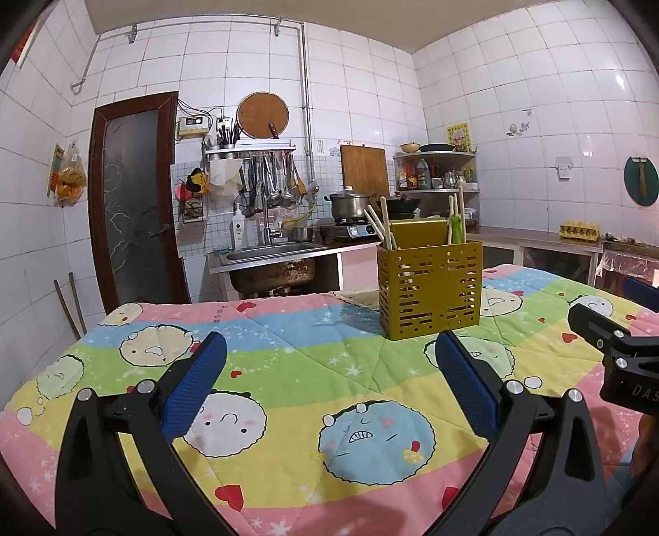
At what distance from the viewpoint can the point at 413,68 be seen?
2061 mm

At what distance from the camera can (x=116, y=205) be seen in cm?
115.7

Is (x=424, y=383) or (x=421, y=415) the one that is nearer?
(x=421, y=415)

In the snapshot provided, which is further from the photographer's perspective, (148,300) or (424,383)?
(148,300)

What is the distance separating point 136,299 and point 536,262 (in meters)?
2.547

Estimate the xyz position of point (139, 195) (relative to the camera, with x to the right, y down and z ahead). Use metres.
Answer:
(-1.187, -0.419, 1.226)

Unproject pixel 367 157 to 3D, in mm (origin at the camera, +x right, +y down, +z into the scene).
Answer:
(305, -835, 1894)

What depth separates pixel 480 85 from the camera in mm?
1517

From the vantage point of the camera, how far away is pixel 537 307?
322mm

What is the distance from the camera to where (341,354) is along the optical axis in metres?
0.311

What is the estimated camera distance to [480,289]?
334 millimetres

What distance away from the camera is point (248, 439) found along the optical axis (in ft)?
0.566

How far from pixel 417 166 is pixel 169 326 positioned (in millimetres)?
2136

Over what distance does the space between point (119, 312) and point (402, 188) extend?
83.11 inches

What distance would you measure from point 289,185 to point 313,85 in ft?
2.856

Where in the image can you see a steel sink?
(272, 252)

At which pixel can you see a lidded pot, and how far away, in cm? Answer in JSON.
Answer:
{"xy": [348, 204], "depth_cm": 146.1}

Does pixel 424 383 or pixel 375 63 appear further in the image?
pixel 375 63

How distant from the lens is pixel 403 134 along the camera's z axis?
207.4 centimetres
